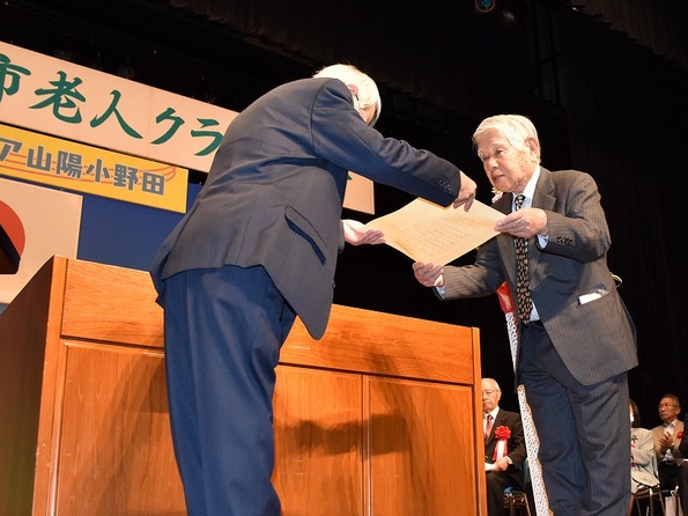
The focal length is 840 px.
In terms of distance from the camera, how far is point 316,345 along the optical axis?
262 centimetres

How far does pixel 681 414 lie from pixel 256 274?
25.7 ft

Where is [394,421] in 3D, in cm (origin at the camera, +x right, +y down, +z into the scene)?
(16, 53, 271)

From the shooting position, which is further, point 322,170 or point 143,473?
point 143,473

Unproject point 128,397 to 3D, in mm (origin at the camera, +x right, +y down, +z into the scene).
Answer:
(-573, 374, 2303)

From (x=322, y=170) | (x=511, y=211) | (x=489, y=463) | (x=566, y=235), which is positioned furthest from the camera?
(x=489, y=463)

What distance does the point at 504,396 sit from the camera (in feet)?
26.7

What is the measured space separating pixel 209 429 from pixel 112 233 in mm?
4297

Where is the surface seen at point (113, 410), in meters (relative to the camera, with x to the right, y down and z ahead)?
(-0.61, 0.40, 2.28)

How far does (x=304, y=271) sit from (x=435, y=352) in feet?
4.27

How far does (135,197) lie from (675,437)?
4529mm

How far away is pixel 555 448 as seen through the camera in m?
2.28

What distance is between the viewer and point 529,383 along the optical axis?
234cm

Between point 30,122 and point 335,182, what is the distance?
4.16m

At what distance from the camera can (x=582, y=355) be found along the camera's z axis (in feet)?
7.07

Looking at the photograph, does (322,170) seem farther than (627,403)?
No

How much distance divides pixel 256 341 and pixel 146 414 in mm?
829

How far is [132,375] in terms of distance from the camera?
233cm

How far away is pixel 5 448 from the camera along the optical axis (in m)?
2.45

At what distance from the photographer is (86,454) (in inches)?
86.5

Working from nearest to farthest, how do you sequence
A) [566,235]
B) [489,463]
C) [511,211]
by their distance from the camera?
[566,235] < [511,211] < [489,463]

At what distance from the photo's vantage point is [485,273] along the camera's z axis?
2.55m

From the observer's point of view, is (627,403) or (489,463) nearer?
(627,403)
